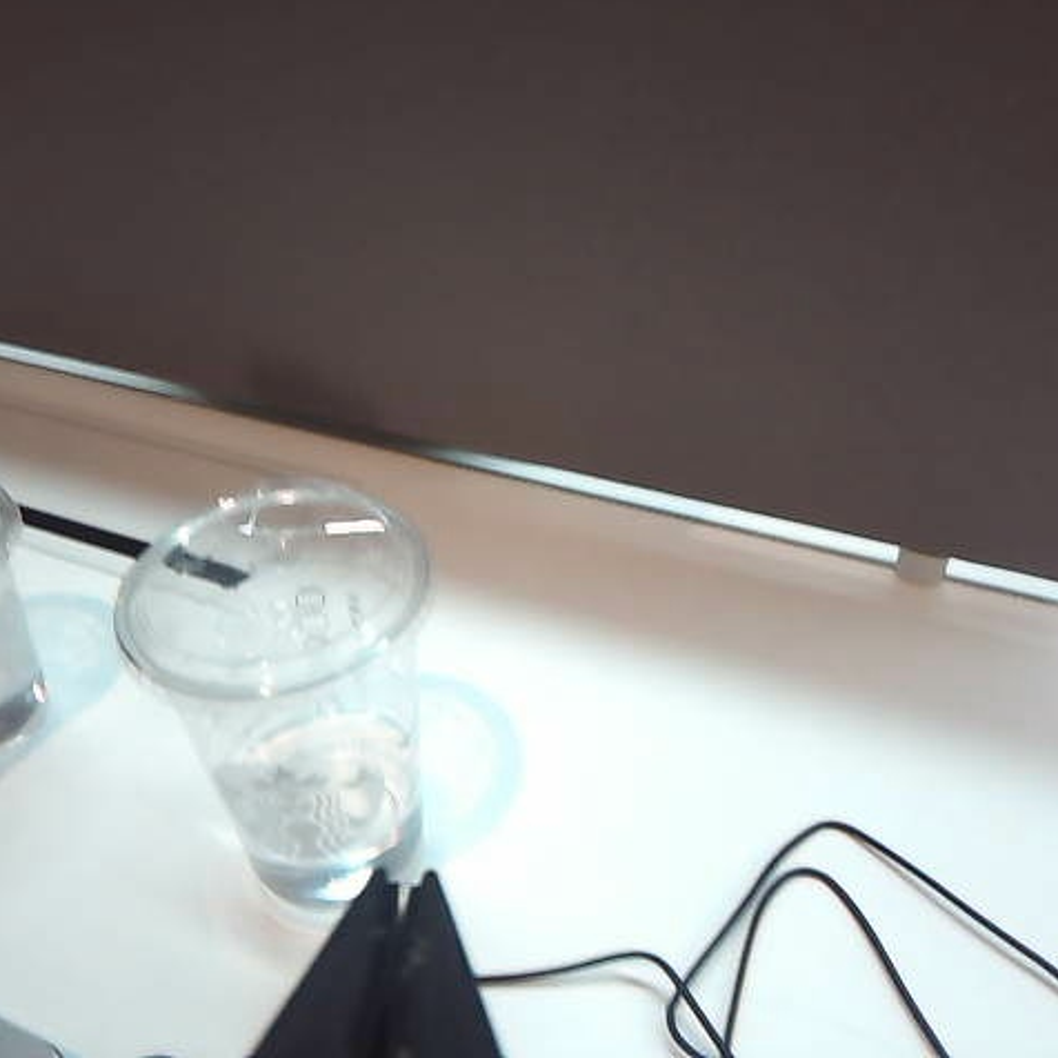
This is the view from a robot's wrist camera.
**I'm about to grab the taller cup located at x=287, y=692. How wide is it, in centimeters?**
around 8.2 centimeters

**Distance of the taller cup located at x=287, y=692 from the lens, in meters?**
around 0.283 meters

